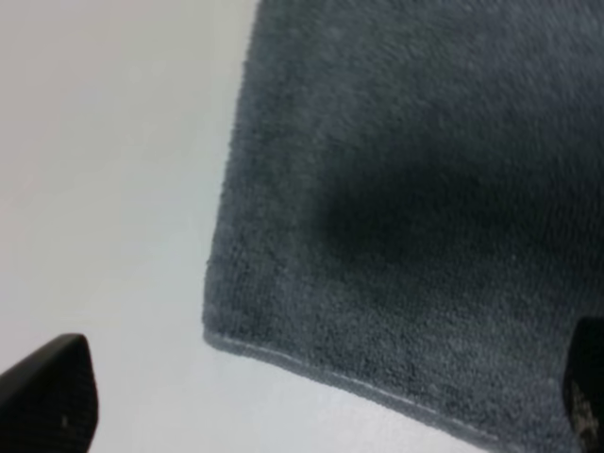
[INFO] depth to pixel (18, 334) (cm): 24.3
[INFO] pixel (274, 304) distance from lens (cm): 19.1
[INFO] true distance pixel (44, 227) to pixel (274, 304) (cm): 10.6
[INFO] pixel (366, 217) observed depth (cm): 17.7
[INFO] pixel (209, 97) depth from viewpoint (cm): 19.9
